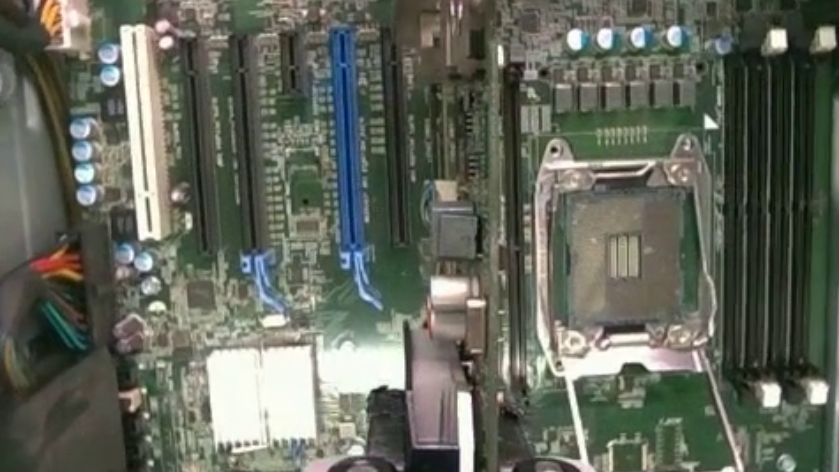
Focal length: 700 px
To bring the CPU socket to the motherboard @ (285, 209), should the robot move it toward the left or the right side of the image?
left
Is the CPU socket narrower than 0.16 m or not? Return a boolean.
true
